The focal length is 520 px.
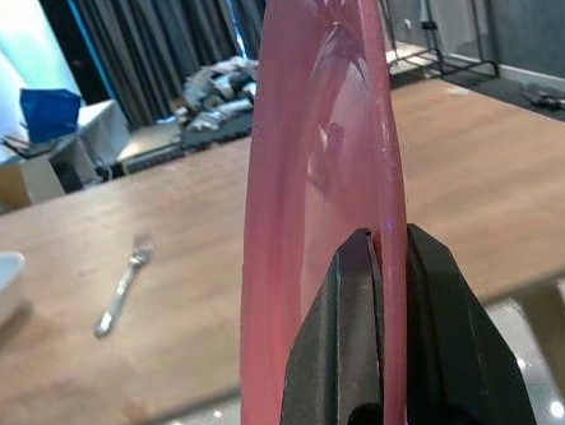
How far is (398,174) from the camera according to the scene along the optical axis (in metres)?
0.076

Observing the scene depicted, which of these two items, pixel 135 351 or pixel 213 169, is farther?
pixel 213 169

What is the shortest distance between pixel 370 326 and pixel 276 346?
0.130m

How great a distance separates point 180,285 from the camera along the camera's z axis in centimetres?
50.2

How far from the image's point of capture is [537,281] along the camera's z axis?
13.55 inches

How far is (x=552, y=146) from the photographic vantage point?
0.521 m

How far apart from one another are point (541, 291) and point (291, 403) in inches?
12.92

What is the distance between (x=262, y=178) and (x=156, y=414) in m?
0.209

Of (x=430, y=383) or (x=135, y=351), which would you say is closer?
(x=430, y=383)

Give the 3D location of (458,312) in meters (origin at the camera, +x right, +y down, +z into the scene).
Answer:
(0.025, 0.014, 0.074)

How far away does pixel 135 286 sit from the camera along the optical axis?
529 mm

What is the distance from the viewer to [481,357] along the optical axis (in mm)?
69

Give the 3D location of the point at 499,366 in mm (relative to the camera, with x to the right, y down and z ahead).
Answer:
(29, 21, 69)

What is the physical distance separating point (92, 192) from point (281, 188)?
86.9cm

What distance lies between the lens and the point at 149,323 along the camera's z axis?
45.5 cm

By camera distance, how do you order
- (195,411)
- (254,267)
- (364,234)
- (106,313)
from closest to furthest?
(364,234) → (254,267) → (195,411) → (106,313)

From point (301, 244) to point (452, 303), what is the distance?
0.108 meters

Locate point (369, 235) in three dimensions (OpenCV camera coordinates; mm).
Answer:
(15, 4, 92)

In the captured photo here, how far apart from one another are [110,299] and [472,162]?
15.76 inches

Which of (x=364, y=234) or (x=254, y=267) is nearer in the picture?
(x=364, y=234)

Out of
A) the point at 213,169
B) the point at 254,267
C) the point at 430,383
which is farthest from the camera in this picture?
the point at 213,169

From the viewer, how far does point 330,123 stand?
0.503 ft

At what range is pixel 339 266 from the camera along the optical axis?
0.084 metres
